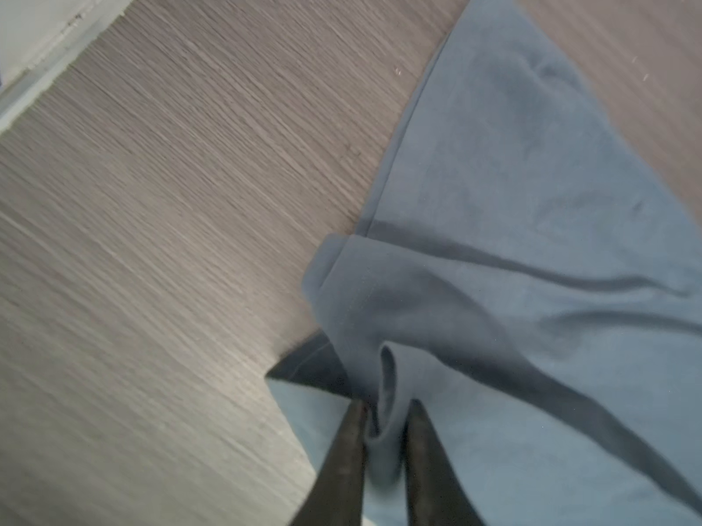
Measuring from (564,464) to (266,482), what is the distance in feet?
0.586

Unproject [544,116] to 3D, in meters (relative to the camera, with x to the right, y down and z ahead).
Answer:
(0.134, -0.095, 0.187)

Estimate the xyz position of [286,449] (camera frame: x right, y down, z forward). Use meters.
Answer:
(-0.036, 0.103, 0.182)

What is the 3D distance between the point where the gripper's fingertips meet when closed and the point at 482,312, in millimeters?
112

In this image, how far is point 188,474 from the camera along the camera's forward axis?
181 millimetres

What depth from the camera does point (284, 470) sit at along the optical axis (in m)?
0.182

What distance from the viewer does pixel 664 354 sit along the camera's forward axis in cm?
17.8

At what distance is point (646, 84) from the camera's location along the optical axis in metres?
0.192

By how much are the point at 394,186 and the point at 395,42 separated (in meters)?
0.090

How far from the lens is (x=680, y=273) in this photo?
0.596ft

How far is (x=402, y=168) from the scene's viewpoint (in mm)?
185

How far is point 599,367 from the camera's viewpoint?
0.175 metres

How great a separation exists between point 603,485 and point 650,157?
211mm

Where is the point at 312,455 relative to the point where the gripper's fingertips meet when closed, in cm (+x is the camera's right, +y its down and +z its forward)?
(-3.1, 5.6, 8.3)

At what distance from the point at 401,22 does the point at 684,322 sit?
0.893 feet

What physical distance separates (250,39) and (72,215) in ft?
0.462

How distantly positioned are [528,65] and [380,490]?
244mm

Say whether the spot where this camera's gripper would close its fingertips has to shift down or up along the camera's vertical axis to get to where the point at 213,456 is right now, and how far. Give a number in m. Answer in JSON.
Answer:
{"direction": "down", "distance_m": 0.056}

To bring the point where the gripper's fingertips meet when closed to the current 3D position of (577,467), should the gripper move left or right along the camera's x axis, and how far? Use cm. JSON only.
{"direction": "right", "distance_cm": 13.0}

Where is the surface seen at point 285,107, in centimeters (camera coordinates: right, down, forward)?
(-3.9, -9.1, 18.6)

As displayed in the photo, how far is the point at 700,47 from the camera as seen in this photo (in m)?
0.195

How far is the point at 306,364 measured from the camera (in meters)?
0.180
